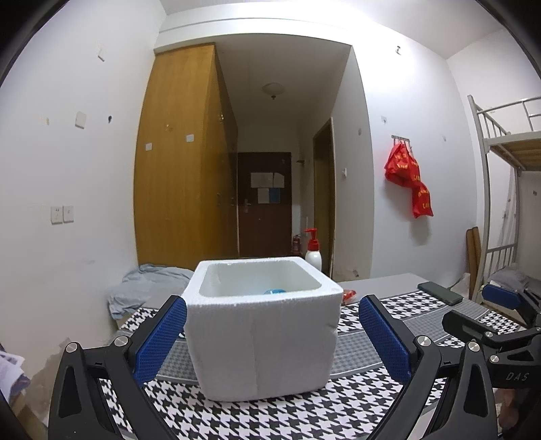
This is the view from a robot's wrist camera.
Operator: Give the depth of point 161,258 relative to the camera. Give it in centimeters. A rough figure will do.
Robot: Approx. 147 centimetres
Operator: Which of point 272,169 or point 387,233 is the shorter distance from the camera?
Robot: Point 387,233
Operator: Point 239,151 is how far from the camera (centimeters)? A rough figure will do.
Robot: Approx. 384 centimetres
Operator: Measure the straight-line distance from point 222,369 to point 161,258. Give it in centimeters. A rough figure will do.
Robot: Approx. 151 centimetres
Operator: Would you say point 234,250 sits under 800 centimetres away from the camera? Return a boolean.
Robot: True
